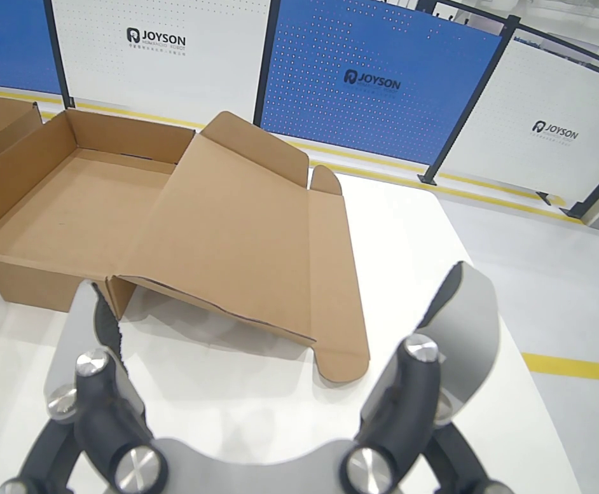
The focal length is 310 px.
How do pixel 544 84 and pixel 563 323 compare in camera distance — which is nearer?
pixel 563 323

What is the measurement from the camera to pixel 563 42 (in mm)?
2119

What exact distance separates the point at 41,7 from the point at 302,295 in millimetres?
2816

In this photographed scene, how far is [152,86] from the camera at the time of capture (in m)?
2.208

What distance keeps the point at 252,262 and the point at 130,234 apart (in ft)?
0.553

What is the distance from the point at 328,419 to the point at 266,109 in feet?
8.005

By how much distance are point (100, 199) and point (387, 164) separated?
256.0 cm

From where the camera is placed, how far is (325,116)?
2.416 metres

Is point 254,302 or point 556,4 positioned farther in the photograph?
point 556,4

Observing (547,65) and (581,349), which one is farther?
(547,65)

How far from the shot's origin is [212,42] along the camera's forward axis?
205.6 centimetres

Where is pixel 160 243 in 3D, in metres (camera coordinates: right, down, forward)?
(-0.136, -0.004, 0.288)

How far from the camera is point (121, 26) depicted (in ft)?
6.354

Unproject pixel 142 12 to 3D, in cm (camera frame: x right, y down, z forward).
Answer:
(-102.0, -154.9, 190.2)

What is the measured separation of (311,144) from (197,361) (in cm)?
247.9

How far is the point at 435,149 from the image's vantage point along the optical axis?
257.4 cm

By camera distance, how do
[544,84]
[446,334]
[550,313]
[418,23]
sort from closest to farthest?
[446,334]
[550,313]
[418,23]
[544,84]

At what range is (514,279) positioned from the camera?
1.834m

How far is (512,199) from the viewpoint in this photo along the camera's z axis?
8.728 ft

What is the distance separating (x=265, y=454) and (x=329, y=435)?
5.9 cm

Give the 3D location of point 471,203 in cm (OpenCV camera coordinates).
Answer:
(127.0, -31.6, 242.0)

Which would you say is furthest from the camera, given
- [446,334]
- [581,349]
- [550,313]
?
[550,313]

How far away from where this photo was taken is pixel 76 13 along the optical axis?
185.7cm
